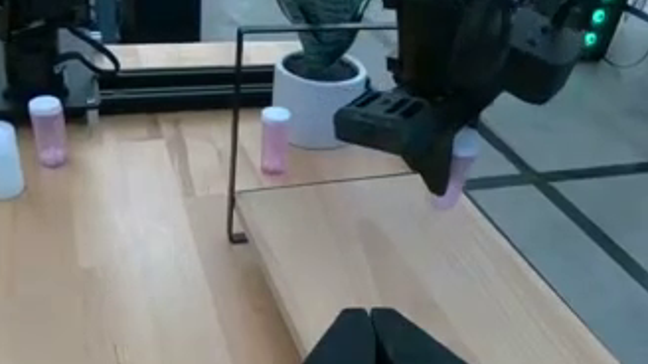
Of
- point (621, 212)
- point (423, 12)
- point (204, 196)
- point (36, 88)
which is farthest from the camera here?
point (621, 212)

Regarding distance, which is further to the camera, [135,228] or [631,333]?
[631,333]

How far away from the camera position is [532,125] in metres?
2.904

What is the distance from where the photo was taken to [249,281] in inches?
19.72

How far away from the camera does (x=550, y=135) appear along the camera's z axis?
111.49 inches

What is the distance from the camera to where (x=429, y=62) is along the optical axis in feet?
1.331

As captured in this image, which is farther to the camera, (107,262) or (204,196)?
(204,196)

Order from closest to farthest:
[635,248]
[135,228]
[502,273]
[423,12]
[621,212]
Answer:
[423,12] → [502,273] → [135,228] → [635,248] → [621,212]

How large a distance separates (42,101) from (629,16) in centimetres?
453.6

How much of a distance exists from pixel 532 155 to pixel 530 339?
7.771ft

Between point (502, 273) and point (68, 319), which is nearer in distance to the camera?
point (68, 319)

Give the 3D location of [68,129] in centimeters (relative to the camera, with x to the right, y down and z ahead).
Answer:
(-27.0, -5.5, 66.6)

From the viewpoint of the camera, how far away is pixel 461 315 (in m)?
0.432

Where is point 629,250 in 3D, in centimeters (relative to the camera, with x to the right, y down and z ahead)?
(103.4, 23.4, 217.6)

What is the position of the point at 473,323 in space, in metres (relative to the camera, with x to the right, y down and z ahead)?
(0.100, 0.095, 0.425)

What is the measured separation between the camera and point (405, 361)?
0.084 meters

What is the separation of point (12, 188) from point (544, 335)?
1.482 feet

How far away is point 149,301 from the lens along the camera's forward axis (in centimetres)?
46.8

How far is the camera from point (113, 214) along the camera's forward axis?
1.810 feet

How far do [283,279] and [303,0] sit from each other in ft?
0.998

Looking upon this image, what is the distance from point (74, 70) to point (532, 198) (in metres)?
1.958

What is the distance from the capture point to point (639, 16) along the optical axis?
432.3 centimetres

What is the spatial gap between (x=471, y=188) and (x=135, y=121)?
1.856 meters
